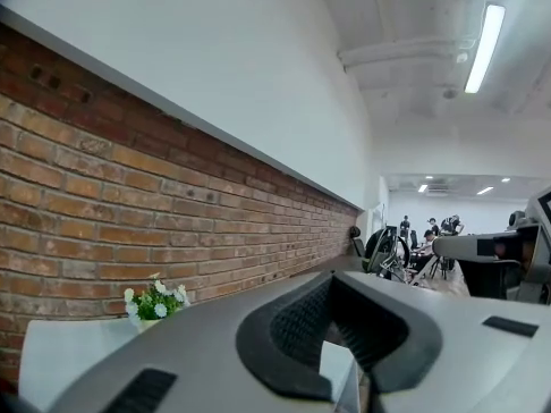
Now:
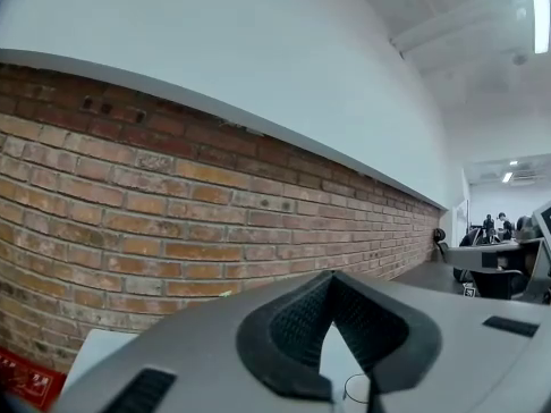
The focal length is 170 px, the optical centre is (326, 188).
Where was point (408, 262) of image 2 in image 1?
[324, 255]
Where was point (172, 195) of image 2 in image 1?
[108, 180]
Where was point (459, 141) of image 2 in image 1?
[382, 152]
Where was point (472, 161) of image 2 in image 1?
[390, 171]
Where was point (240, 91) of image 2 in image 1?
[182, 89]
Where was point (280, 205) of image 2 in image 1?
[205, 196]
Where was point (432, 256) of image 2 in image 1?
[347, 251]
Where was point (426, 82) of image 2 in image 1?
[363, 96]
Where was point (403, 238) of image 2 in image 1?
[319, 233]
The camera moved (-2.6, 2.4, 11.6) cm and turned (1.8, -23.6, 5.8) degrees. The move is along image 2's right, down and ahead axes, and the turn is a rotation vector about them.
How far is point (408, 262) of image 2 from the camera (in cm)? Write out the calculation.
Match in image 1: (324, 255)
Lens distortion: too large to triangulate
Depth by eye ≈ 135.8 cm
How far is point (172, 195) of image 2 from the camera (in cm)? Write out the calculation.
Match in image 1: (108, 180)
Lens distortion: too large to triangulate
Depth by eye ≈ 37.9 cm
